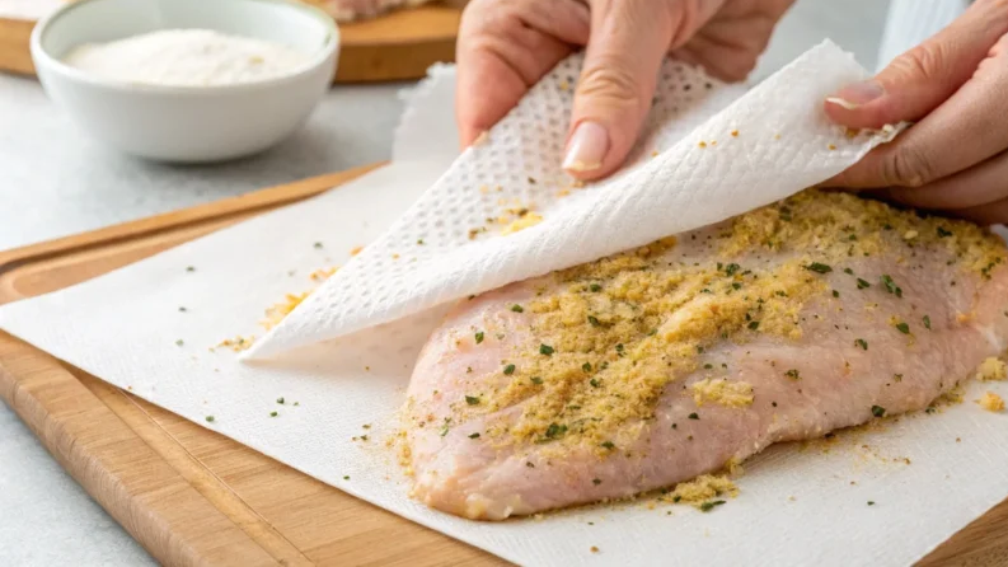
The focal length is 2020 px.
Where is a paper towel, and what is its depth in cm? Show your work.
Pixel: (599, 215)
Endpoints: (245, 355), (864, 74)
Size in pixels = √((864 - 245)² + (355 - 74)²) = 680 px
Real size ≈ 21.1 cm
Distance from the camera = focal length × real size / size in pixels = 2020 × 21.1 / 680 = 62.7 cm
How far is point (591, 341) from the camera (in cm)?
58.6
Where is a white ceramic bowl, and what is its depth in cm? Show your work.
Pixel: (184, 107)
Endpoints: (37, 68), (333, 75)
Size in pixels = √((333 - 37)² + (75 - 68)²) = 296 px
Real size ≈ 11.0 cm
Distance from the camera = focal length × real size / size in pixels = 2020 × 11.0 / 296 = 75.1 cm
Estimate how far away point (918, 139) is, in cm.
62.9
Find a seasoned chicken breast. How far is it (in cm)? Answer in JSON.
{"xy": [704, 352], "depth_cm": 58.4}
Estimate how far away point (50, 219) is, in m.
0.725
